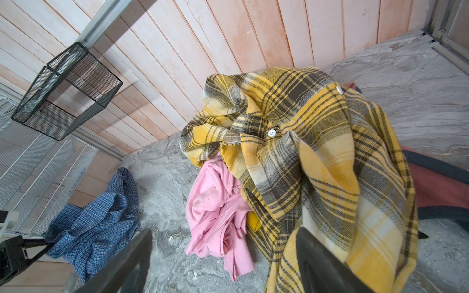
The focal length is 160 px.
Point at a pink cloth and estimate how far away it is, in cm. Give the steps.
Position in the image: (217, 208)
Endpoints: (187, 218), (246, 216)
Apparent span = √((246 − 187)² + (218 − 216)²) = 59 px
Physical span ≈ 11.2 cm
Depth = focal length × physical span / apparent span = 160 × 11.2 / 59 = 30.4 cm
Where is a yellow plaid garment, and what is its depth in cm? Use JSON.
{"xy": [325, 177], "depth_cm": 17.5}
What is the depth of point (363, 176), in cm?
18.0
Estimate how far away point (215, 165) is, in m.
0.326
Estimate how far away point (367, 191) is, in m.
0.174
